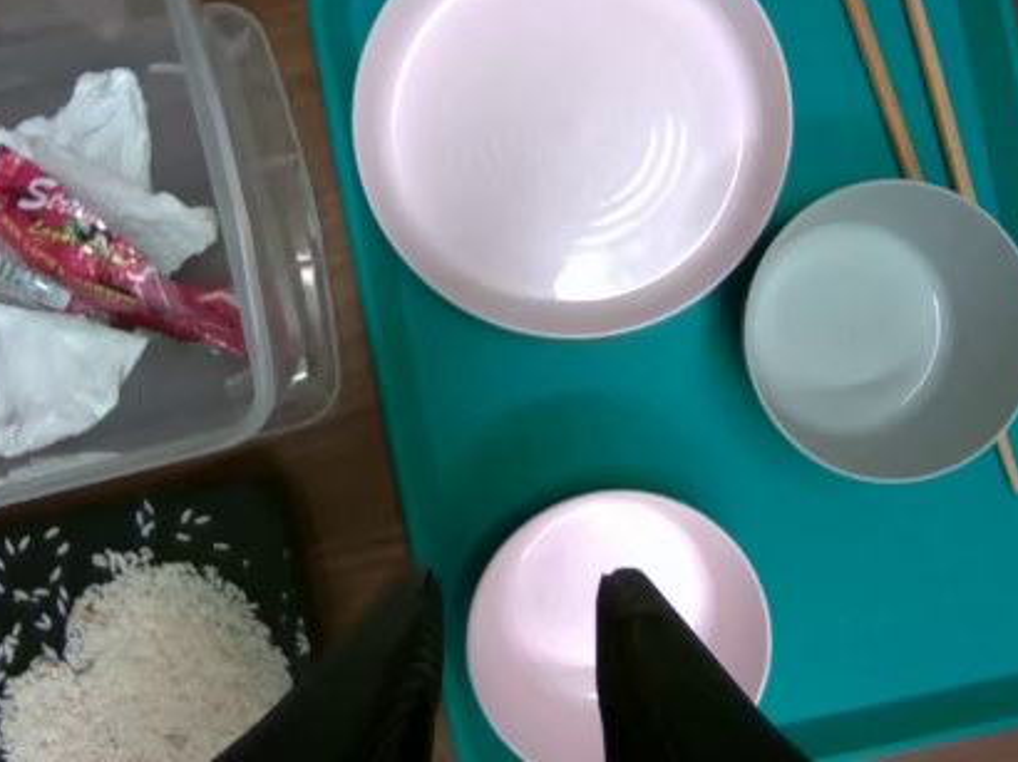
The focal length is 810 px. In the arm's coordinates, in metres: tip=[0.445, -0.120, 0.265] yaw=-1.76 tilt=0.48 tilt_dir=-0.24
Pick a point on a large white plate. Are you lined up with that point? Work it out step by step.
Large white plate: at (574, 88)
Where the gripper would land: (503, 405)
Gap right in the image ≈ 0.030 m
Gap up in the image ≈ 0.143 m
Image right, in the arm's axes = (cos(yaw), sin(yaw)) = (cos(-1.76), sin(-1.76)) = (-0.188, -0.982)
Image up, in the arm's axes = (-sin(yaw), cos(yaw)) = (0.982, -0.188)
Move = gap right · image right + gap up · image up = 0.030 · (-0.188, -0.982) + 0.143 · (0.982, -0.188) = (0.135, -0.056) m
Goal = tip + move = (0.445, -0.120) + (0.135, -0.056) = (0.580, -0.176) m
Distance to move = √(0.135² + (-0.056)²) = 0.146 m
Lined up (within 0.02 m)? 0.146 ≥ 0.02, so no
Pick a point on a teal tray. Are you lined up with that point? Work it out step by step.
Teal tray: at (944, 584)
Where the gripper would land: (503, 405)
Gap right in the image ≈ 0.201 m
Gap up in the image ≈ -0.079 m
Image right, in the arm's axes = (cos(yaw), sin(yaw)) = (cos(-1.76), sin(-1.76)) = (-0.188, -0.982)
Image up, in the arm's axes = (-sin(yaw), cos(yaw)) = (0.982, -0.188)
Move = gap right · image right + gap up · image up = 0.201 · (-0.188, -0.982) + (-0.079) · (0.982, -0.188) = (-0.115, -0.183) m
Goal = tip + move = (0.445, -0.120) + (-0.115, -0.183) = (0.330, -0.303) m
Distance to move = √((-0.115)² + (-0.183)²) = 0.216 m
Lined up (within 0.02 m)? 0.216 ≥ 0.02, so no
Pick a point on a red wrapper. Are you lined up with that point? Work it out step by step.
Red wrapper: at (60, 264)
Where the gripper would land: (503, 405)
Gap right in the image ≈ -0.172 m
Gap up in the image ≈ 0.057 m
Image right, in the arm's axes = (cos(yaw), sin(yaw)) = (cos(-1.76), sin(-1.76)) = (-0.188, -0.982)
Image up, in the arm's axes = (-sin(yaw), cos(yaw)) = (0.982, -0.188)
Move = gap right · image right + gap up · image up = -0.172 · (-0.188, -0.982) + 0.057 · (0.982, -0.188) = (0.088, 0.158) m
Goal = tip + move = (0.445, -0.120) + (0.088, 0.158) = (0.533, 0.038) m
Distance to move = √(0.088² + 0.158²) = 0.181 m
Lined up (within 0.02 m)? 0.181 ≥ 0.02, so no
